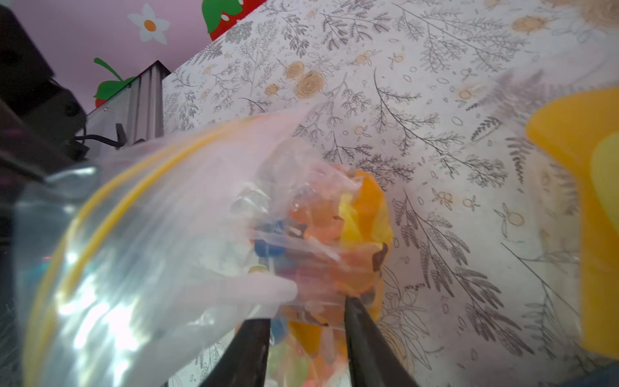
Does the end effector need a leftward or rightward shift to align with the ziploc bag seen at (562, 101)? Right.
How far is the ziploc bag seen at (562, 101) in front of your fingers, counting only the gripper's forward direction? 74 mm.
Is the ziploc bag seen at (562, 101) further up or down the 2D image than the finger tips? Up.
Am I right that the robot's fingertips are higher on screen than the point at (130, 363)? Yes.
